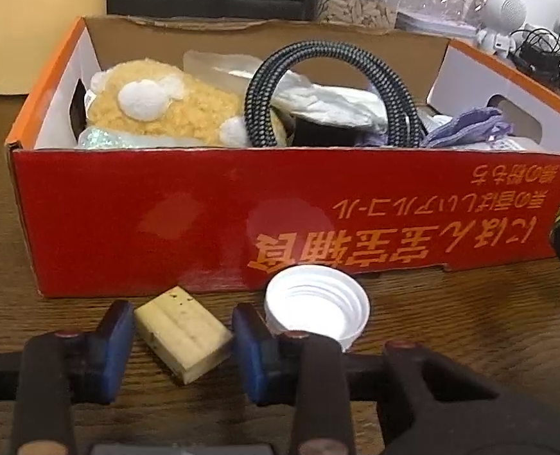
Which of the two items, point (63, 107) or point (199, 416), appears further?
point (63, 107)

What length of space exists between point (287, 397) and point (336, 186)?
0.092m

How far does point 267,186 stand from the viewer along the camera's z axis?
0.170 meters

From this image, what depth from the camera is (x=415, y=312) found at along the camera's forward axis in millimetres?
208

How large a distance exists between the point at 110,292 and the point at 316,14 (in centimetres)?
45.3

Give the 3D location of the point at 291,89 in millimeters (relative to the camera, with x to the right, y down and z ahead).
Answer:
(7, -68, 231)

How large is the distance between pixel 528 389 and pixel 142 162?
0.591 ft

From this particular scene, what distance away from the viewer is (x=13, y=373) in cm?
8.5

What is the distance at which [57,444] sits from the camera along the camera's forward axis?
0.059 metres

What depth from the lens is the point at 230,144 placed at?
0.215 metres

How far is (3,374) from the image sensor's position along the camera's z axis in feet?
0.275

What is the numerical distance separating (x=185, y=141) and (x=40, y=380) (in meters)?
0.151

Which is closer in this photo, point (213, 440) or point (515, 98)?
point (213, 440)

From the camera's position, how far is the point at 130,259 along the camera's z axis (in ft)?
0.580

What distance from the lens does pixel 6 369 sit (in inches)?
3.33

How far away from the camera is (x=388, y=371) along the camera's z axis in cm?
9.5

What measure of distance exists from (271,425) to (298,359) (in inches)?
2.43

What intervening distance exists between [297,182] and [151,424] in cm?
9.7

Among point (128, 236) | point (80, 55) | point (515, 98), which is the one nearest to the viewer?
point (128, 236)

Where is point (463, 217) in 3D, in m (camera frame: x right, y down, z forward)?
(0.084, -0.003, 0.208)

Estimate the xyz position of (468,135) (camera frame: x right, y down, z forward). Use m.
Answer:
(0.106, -0.048, 0.248)

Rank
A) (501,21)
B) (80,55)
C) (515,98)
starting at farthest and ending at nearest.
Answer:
(501,21) → (515,98) → (80,55)
